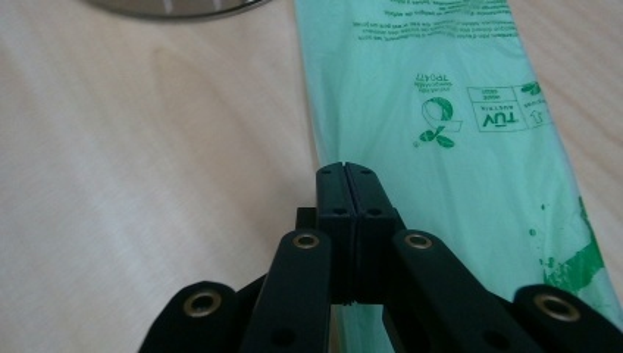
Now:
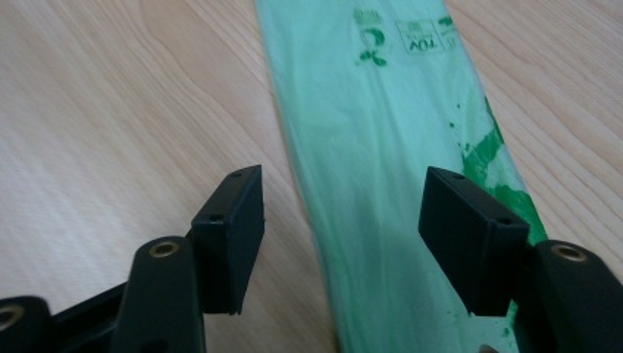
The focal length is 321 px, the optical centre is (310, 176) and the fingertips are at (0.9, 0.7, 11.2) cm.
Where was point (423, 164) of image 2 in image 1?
[493, 285]
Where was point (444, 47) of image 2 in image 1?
[527, 124]
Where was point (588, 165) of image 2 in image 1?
out of view
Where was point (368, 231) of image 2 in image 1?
out of view
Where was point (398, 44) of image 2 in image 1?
[469, 119]
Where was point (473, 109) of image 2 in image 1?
[563, 213]
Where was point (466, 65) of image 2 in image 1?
[556, 151]
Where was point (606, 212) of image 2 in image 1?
out of view
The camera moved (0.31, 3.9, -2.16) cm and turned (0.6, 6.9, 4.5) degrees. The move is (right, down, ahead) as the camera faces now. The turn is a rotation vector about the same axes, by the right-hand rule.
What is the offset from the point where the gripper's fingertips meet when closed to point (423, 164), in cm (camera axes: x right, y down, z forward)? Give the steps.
In image 1: (493, 285)
Lens distortion: small
Without the rotation = (493, 285) rotated by (-0.6, -6.9, -4.5) degrees = (453, 270)
Parallax in y = 270 − 164 = 106 px
Pixels from centre = 270 − 176 = 94 px
Depth = (focal length × move down − pixels from centre × move ahead) ÷ parallax = (321 × 3.9 − 94 × (-2.16)) ÷ 106 = (1251.9 − (-203.04)) ÷ 106 = 1454.94 ÷ 106 = 13.7 cm
Right of the camera = (x − centre x) × depth ÷ focal length = (423 − 310) × 13.7 ÷ 321 = 4.8 cm
Down from the camera = (y − centre y) × depth ÷ focal length = (164 − 176) × 13.7 ÷ 321 = -0.5 cm
From the fingertips = (right, down, depth) − fingertips = (4.8, -0.5, 13.7) − (0.9, 0.7, 11.2) = (3.9, -1.2, 2.5) cm
Is that point where the fingertips would close? no
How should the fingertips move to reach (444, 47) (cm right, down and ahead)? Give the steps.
In image 1: (527, 124)
Lens distortion: small
Without the rotation = (527, 124) rotated by (-0.6, -6.9, -4.5) degrees = (470, 117)
Parallax in y = 117 − 47 = 70 px
Pixels from centre = 117 − 176 = -59 px
Depth = (focal length × move down − pixels from centre × move ahead) ÷ parallax = (321 × 3.9 − (-59) × (-2.16)) ÷ 70 = (1251.9 − 127.44) ÷ 70 = 1124.46 ÷ 70 = 16.1 cm
Right of the camera = (x − centre x) × depth ÷ focal length = (444 − 310) × 16.1 ÷ 321 = 6.7 cm
Down from the camera = (y − centre y) × depth ÷ focal length = (47 − 176) × 16.1 ÷ 321 = -6.5 cm
From the fingertips = (right, down, depth) − fingertips = (6.7, -6.5, 16.1) − (0.9, 0.7, 11.2) = (5.8, -7.2, 4.9) cm
Is that point where the fingertips would close? no
